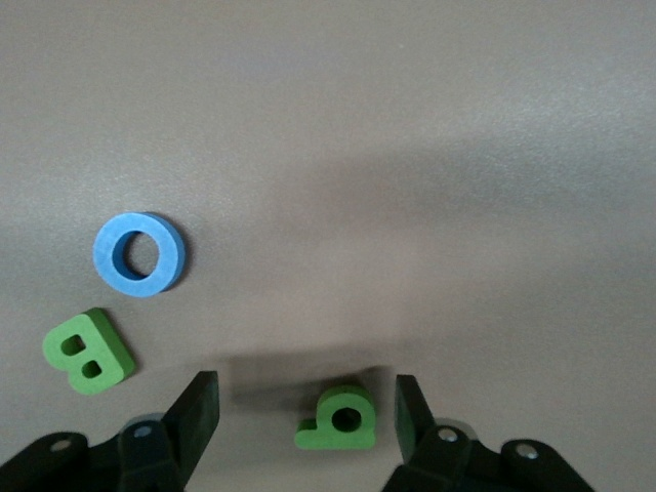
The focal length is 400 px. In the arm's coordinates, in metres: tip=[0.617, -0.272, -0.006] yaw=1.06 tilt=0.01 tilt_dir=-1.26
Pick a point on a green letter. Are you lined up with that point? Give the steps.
Green letter: pixel (340, 418)
Going straight down, the gripper lands at: (306, 400)
Gap right in the image ≈ 0.014 m
Gap up in the image ≈ -0.007 m
Image right, in the arm's axes = (cos(yaw), sin(yaw)) = (cos(1.06), sin(1.06)) = (0.489, 0.872)
Image up, in the arm's axes = (-sin(yaw), cos(yaw)) = (-0.872, 0.489)
Move = gap right · image right + gap up · image up = 0.014 · (0.489, 0.872) + (-0.007) · (-0.872, 0.489) = (0.013, 0.009) m
New position = tip + move = (0.617, -0.272) + (0.013, 0.009) = (0.630, -0.263) m
Distance to move = √(0.013² + 0.009²) = 0.016 m
Lined up (within 0.02 m)? 0.016 < 0.02, so yes
